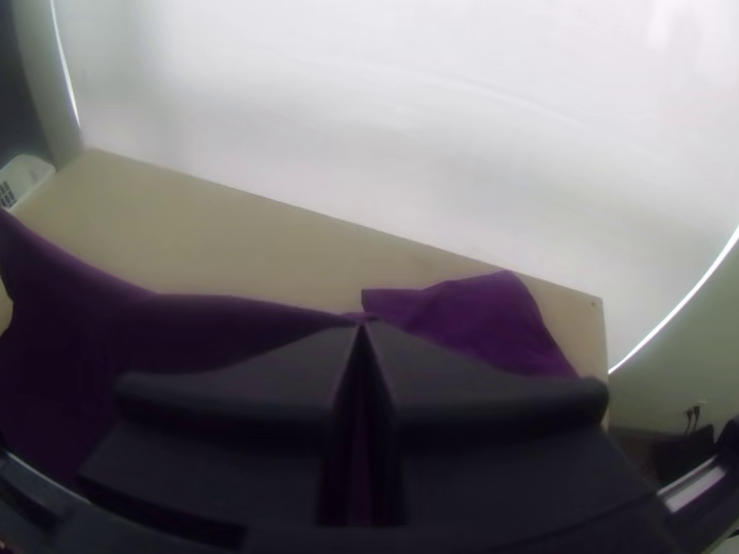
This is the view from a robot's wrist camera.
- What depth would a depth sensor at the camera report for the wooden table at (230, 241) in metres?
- 0.514m
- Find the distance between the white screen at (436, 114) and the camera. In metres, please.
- 0.508m
